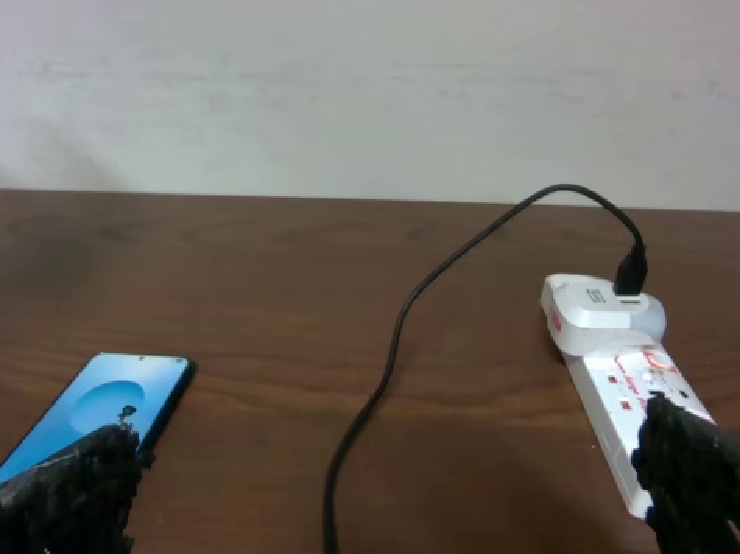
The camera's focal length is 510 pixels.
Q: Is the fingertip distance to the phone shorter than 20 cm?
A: Nope
